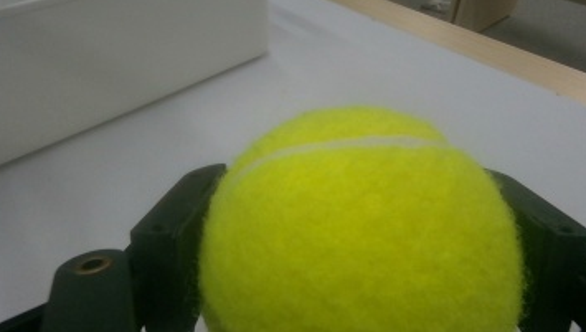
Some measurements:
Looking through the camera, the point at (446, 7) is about 77 inches away.
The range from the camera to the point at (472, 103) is 11 inches.
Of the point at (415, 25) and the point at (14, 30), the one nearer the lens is the point at (14, 30).
